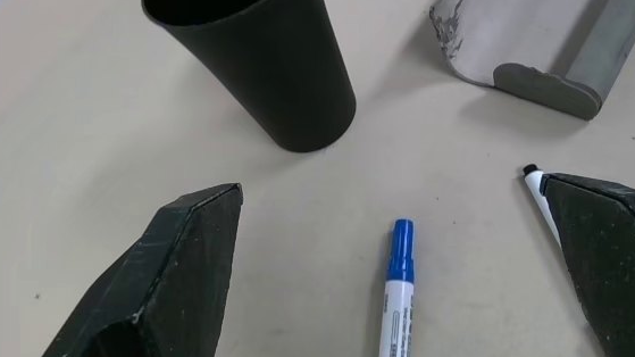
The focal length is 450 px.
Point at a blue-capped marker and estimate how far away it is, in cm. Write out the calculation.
Position in the image: (395, 310)
Endpoints: (383, 312), (411, 315)
Size in the image = sqrt((411 - 383)^2 + (315 - 312)^2) = 28 px
Actual size: about 1.2 cm
Depth = focal length * actual size / size in the image = 450 * 1.2 / 28 = 19.3 cm
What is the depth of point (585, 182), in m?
0.091
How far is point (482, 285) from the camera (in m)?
0.205
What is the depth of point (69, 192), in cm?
30.8
